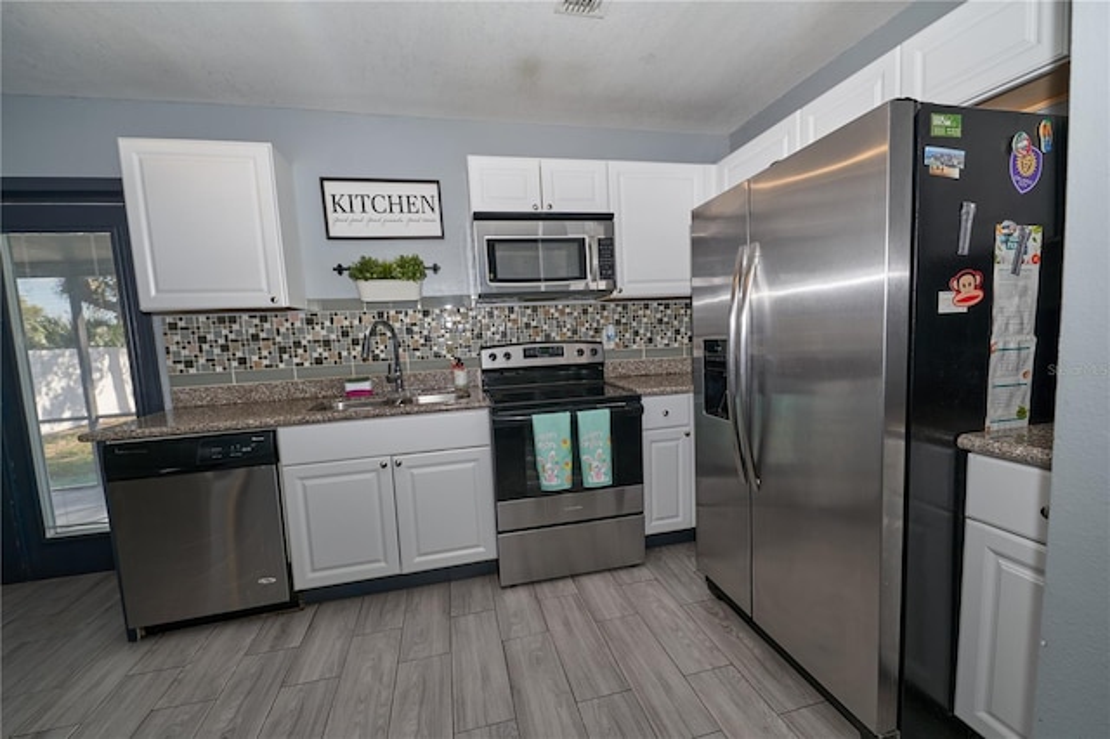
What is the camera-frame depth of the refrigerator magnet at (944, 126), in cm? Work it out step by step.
Opposite edges: (930, 125), (962, 125)
Actual size across the line of sight ≈ 7.8 cm
Size in the image = 962 - 930 = 32 px
Focal length ≈ 460 px
Distance = focal length * actual size / size in the image = 460 * 7.8 / 32 = 112.1 cm
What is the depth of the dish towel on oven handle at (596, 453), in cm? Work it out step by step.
Opposite edges: (593, 409), (597, 487)
Actual size across the line of sight ≈ 37.2 cm
Size in the image = sqrt((597 - 593)^2 + (487 - 409)^2) = 78 px
Distance = focal length * actual size / size in the image = 460 * 37.2 / 78 = 219.4 cm
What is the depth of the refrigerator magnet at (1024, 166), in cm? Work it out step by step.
Opposite edges: (1026, 132), (1020, 194)
Actual size across the line of sight ≈ 16.4 cm
Size in the image = sqrt((1026 - 1020)^2 + (194 - 132)^2) = 62 px
Distance = focal length * actual size / size in the image = 460 * 16.4 / 62 = 121.7 cm
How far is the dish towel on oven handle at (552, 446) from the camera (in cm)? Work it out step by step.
Opposite edges: (551, 413), (554, 491)
Actual size across the line of sight ≈ 36.7 cm
Size in the image = sqrt((554 - 551)^2 + (491 - 413)^2) = 78 px
Distance = focal length * actual size / size in the image = 460 * 36.7 / 78 = 216.4 cm
